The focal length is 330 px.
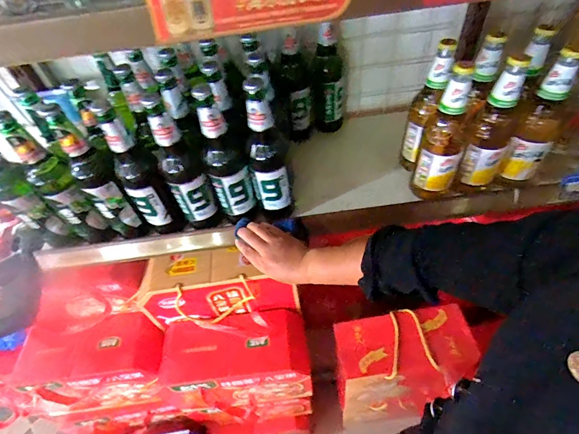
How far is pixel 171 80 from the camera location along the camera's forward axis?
500 mm

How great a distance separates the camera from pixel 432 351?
713 mm

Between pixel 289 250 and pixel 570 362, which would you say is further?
pixel 289 250

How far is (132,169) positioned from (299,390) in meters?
0.643

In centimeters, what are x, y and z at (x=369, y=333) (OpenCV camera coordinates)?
(17.9, 26.3, 73.8)

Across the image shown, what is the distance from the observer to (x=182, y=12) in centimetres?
32.9

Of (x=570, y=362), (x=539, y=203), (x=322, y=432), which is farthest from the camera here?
(x=322, y=432)

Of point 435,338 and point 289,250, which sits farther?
point 435,338

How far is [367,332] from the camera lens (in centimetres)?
74.0

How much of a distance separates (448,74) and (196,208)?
0.457 metres

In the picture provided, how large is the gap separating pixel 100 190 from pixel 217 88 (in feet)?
0.806

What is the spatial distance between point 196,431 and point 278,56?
105.6cm

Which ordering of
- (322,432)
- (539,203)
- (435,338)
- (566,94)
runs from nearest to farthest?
(566,94)
(539,203)
(435,338)
(322,432)

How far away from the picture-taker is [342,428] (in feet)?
3.765

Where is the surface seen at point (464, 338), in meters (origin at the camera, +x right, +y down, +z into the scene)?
(0.377, 0.261, 0.707)

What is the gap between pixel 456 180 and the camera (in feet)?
1.893

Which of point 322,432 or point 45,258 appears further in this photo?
point 322,432

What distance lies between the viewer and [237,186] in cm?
55.3

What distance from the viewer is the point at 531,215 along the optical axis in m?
0.605

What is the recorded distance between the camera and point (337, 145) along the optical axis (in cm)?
77.7

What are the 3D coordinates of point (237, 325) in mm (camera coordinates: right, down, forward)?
(-120, 250, 755)

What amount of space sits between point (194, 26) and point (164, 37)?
0.111 ft

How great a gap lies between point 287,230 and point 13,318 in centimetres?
56.6
